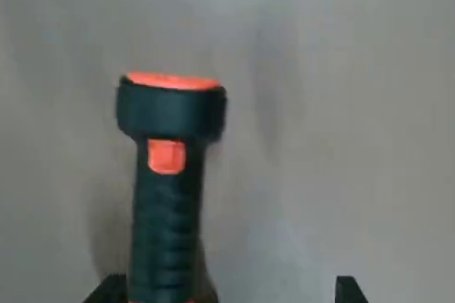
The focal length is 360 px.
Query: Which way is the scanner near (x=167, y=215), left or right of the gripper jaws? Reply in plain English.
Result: With respect to the fingers, the scanner near (x=167, y=215) is located on the left.
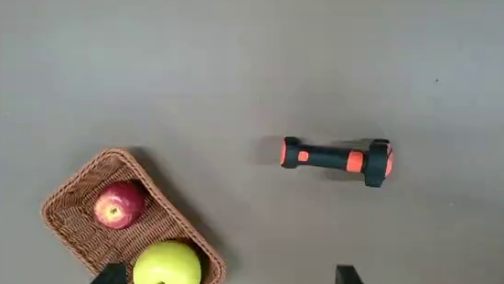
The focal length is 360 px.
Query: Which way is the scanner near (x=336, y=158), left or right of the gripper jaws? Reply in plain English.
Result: With respect to the fingers, the scanner near (x=336, y=158) is located on the right.
